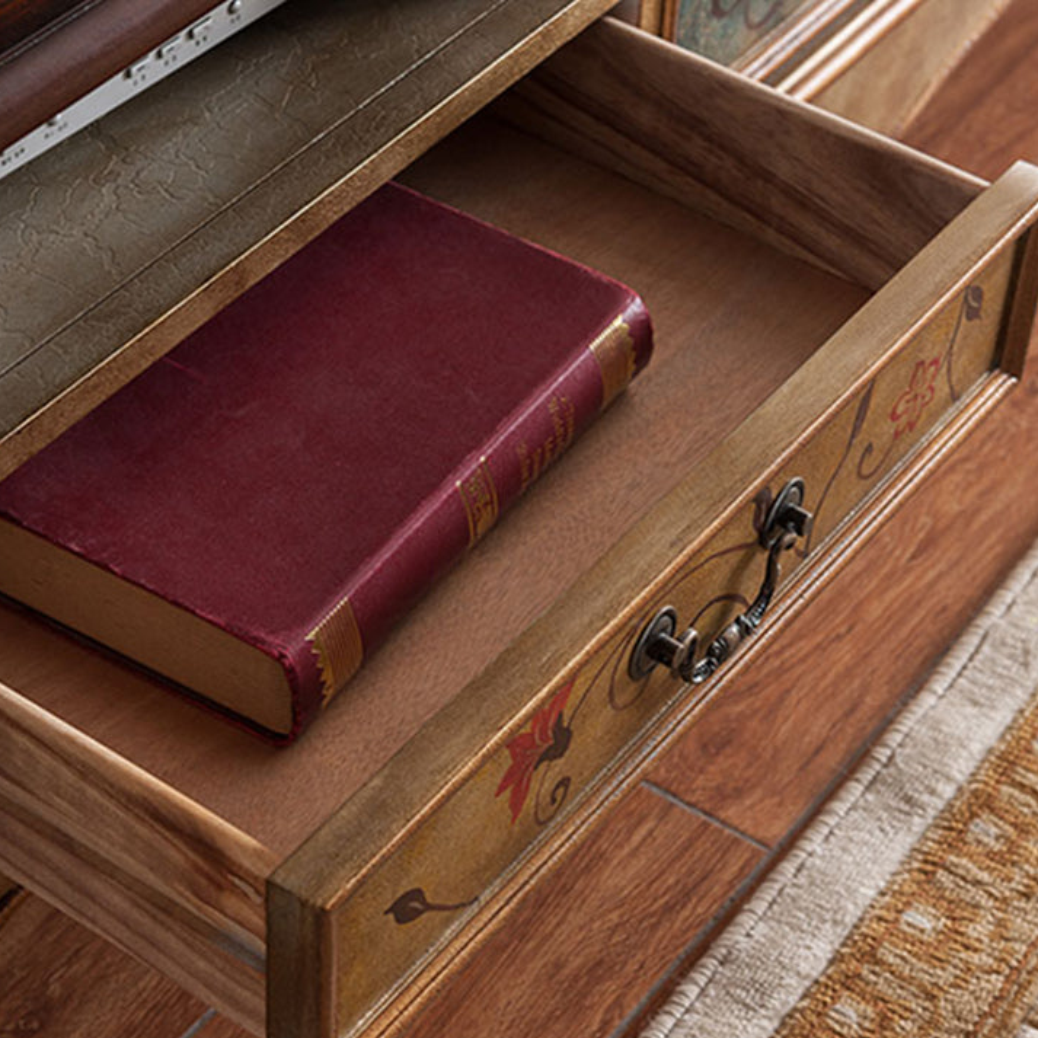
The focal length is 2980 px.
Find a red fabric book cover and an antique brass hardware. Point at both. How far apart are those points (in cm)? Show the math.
Red fabric book cover: pixel (337, 436), depth: about 102.0 cm
Antique brass hardware: pixel (744, 625), depth: about 99.5 cm
Difference across the image: about 15.2 cm
Depth difference = 102.0 - 99.5 = 2.5 cm
Straight-line distance = sqrt(difference across the image^2 + depth difference^2) = sqrt(15.2^2 + 2.5^2) = 15.4 cm
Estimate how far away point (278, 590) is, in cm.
96.5
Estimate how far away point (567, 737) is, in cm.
93.3
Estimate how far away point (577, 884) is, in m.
1.252
